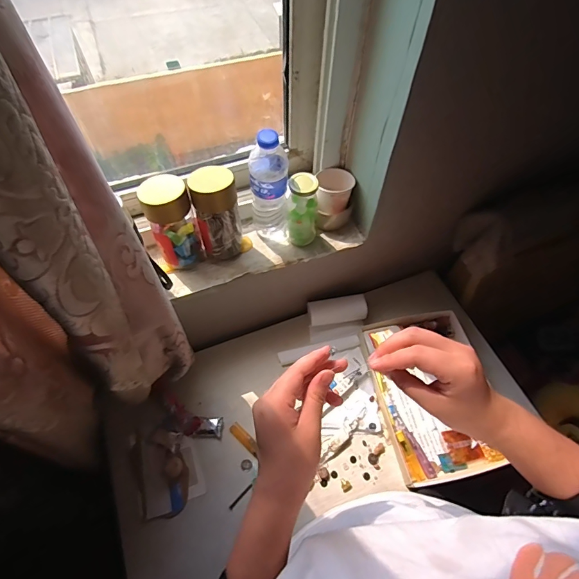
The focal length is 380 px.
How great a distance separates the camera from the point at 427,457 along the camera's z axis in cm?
70.3

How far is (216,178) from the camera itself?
59.3 centimetres

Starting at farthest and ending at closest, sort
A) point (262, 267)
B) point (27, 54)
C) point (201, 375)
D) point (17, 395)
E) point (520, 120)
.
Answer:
point (520, 120) > point (201, 375) > point (262, 267) > point (17, 395) > point (27, 54)

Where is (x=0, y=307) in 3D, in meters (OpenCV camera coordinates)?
(-0.322, 0.020, 0.425)

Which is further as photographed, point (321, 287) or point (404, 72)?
point (321, 287)

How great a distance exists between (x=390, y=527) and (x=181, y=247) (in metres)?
0.496

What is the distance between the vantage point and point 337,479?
2.235ft

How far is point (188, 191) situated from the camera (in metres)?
0.598

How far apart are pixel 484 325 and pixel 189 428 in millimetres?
906

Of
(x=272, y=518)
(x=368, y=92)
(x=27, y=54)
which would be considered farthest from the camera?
(x=368, y=92)

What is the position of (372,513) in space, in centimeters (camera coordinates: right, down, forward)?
(9.5, 25.6, 43.7)

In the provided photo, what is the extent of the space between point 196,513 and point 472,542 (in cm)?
49.8

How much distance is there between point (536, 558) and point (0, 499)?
925 millimetres

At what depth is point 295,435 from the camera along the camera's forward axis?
0.321 metres

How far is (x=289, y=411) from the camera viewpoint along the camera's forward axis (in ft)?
1.069

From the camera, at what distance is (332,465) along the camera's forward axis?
69.3 cm

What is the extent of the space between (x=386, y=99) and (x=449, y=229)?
380mm

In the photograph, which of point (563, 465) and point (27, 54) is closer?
point (27, 54)

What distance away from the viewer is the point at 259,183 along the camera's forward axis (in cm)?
59.4

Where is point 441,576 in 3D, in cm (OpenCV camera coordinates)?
(11.4, 21.4, 28.4)

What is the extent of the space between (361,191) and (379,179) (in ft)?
0.264

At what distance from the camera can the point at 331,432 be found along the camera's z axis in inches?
27.97

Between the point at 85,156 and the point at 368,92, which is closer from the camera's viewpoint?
the point at 85,156
